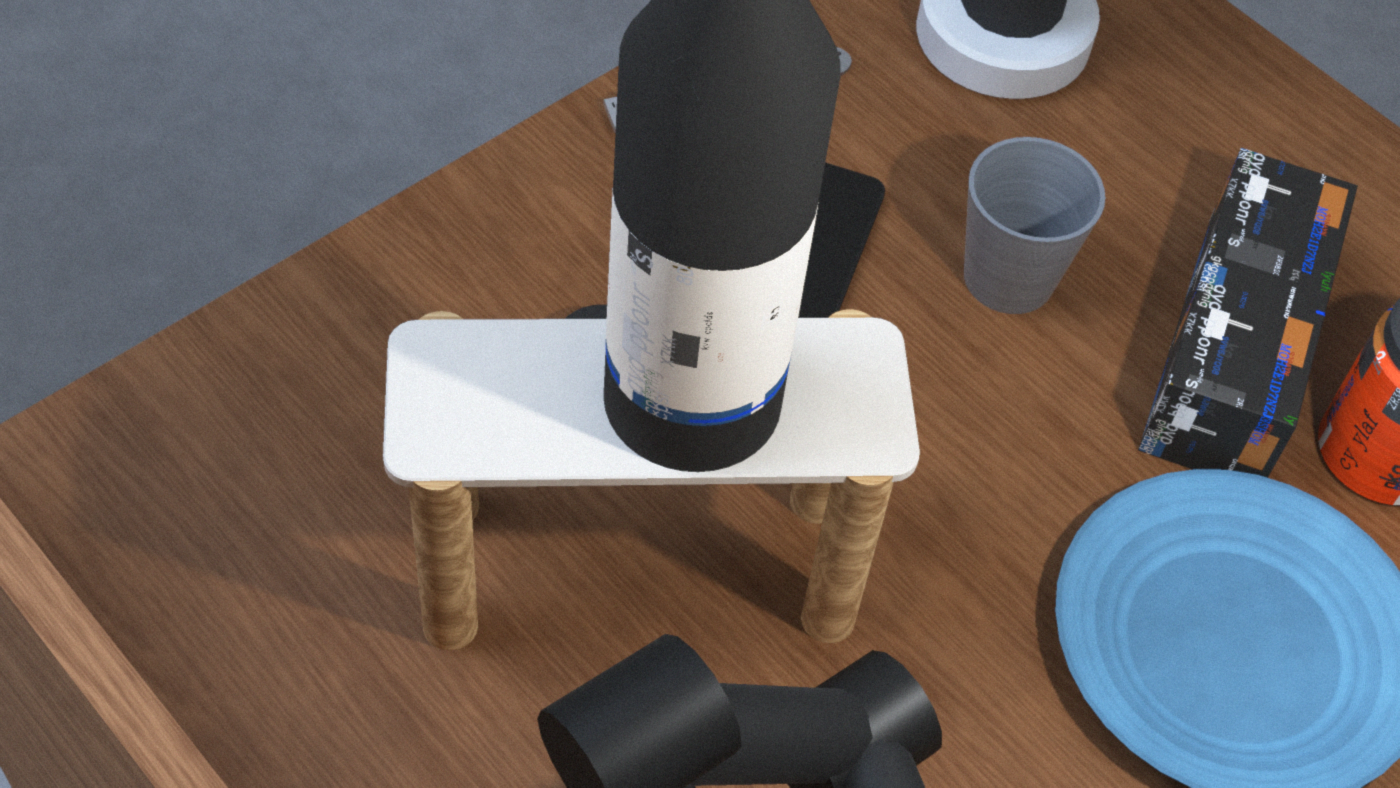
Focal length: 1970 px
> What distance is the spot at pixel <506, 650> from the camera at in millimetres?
1065mm.
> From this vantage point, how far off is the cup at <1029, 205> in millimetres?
1224mm.
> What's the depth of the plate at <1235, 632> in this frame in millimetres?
1097mm.
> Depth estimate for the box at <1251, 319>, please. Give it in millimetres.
1140mm.
